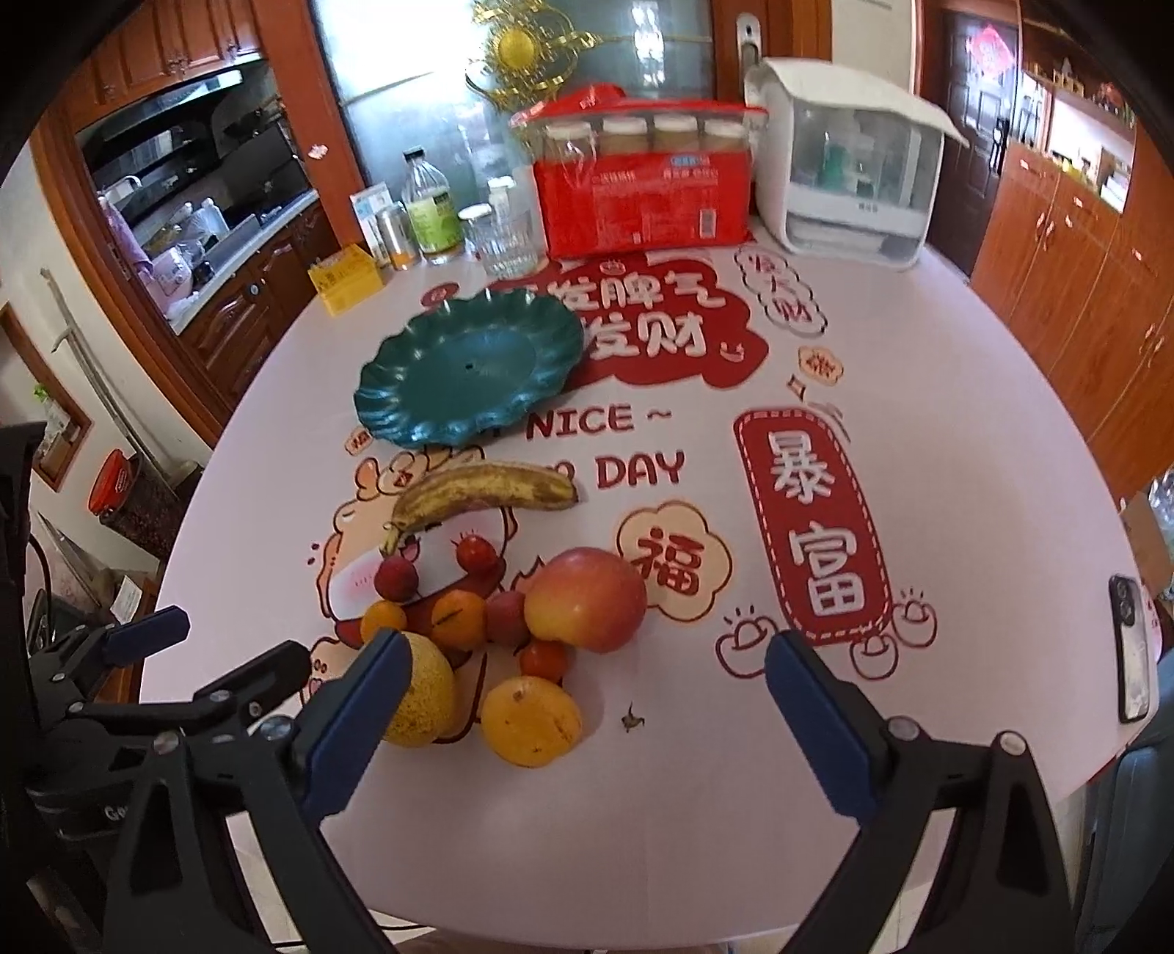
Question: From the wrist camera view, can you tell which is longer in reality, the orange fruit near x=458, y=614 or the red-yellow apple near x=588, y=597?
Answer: the red-yellow apple

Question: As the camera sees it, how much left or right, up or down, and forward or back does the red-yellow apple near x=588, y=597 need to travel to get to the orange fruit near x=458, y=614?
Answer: 8.0 centimetres to the left, 1.8 centimetres down, 2.8 centimetres forward

